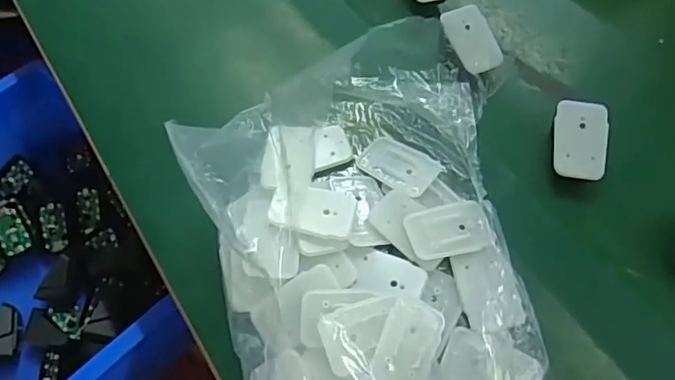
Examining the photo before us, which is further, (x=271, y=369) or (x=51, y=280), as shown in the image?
(x=51, y=280)

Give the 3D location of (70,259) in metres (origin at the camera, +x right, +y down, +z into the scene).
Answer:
(-0.321, 0.084, 0.631)

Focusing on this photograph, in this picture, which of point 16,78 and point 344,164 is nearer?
point 344,164

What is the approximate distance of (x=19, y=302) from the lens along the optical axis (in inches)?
25.98

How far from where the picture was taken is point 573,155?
44.7cm

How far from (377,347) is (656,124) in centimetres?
60.6

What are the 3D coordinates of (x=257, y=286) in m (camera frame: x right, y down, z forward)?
(-0.060, 0.073, 0.398)

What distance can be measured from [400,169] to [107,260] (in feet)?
1.335

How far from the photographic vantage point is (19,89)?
642 millimetres

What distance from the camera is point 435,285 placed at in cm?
41.0

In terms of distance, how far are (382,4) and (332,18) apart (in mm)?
58

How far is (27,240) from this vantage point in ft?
2.150

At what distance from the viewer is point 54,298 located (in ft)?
2.084

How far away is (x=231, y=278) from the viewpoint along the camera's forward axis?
40.2cm

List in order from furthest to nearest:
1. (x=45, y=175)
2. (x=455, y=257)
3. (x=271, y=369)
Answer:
(x=45, y=175) → (x=455, y=257) → (x=271, y=369)

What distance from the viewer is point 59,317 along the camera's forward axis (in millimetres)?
629

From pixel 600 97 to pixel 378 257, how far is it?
547 millimetres

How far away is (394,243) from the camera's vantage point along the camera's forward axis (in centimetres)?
41.9

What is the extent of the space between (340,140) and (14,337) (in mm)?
449

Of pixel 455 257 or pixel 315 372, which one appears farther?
pixel 455 257

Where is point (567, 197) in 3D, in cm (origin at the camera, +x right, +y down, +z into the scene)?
(20.0, 0.7, 45.4)

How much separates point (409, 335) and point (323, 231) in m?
0.101

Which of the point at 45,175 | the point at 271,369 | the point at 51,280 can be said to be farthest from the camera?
the point at 45,175
